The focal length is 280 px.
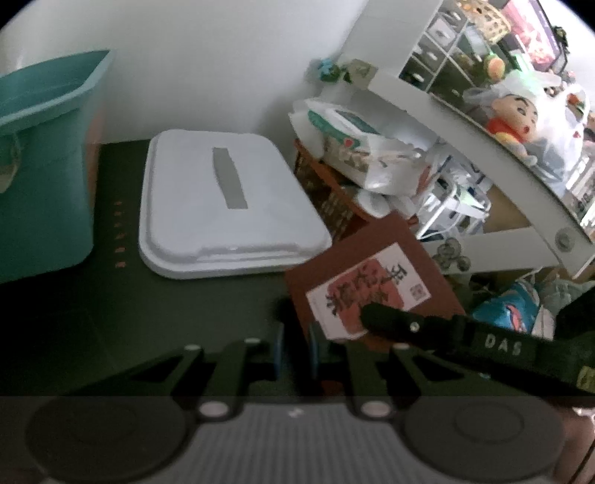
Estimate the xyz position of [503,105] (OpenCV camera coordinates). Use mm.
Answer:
(257, -192, 224)

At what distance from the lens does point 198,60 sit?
31.5 cm

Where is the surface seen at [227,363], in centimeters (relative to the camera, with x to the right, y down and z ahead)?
(-2.2, 3.3, 7.9)

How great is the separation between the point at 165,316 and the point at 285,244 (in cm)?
13.1

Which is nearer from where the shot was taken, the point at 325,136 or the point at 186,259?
the point at 186,259

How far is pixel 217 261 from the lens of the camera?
233mm

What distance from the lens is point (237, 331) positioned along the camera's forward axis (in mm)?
213

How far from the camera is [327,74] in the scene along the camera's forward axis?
380 millimetres

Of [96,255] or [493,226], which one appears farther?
[493,226]

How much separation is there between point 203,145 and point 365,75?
0.271 meters

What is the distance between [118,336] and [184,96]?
0.370 metres

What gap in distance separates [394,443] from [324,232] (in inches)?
10.44

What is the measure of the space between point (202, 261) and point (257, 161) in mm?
191

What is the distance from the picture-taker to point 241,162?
34.0 centimetres

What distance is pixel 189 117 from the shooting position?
1.255 ft

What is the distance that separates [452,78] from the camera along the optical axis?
1.105 feet

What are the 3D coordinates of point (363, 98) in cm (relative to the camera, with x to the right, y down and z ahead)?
(12.0, -29.4, 42.4)

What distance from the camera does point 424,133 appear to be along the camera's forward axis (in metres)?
0.601

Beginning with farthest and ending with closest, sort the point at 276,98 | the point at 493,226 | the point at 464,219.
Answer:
the point at 493,226 > the point at 464,219 > the point at 276,98

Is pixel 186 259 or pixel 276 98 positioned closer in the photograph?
pixel 186 259

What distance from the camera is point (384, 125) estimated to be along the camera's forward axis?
0.541 meters

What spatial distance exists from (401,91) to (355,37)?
176mm

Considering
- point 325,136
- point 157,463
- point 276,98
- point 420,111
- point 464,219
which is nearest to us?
point 157,463
